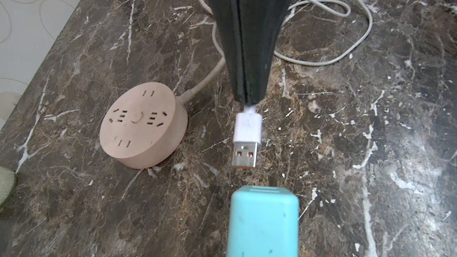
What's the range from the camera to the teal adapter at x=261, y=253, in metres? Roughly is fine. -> It's 0.08 metres away.
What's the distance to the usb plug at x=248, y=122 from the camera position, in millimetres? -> Depth: 115 millimetres.
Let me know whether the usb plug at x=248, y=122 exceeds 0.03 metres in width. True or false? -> False.
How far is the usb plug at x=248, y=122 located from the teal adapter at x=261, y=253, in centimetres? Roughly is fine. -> About 6 centimetres apart.
